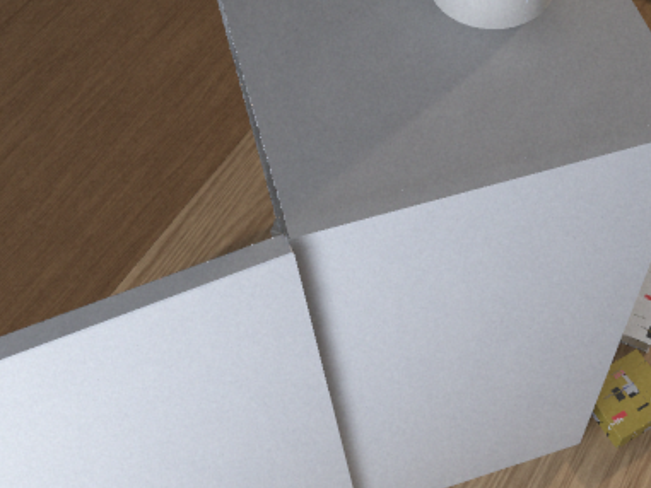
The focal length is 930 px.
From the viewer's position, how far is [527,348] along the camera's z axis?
2.251 feet

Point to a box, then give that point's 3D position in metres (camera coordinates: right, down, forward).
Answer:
(631, 400), at (0.312, 0.161, 0.920)

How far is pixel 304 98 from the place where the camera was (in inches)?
20.92

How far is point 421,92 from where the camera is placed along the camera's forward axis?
52.6 centimetres

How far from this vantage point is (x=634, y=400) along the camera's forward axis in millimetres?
920

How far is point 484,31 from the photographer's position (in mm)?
546

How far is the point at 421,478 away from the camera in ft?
2.88

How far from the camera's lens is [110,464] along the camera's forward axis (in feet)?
1.96

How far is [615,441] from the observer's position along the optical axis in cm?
91.6
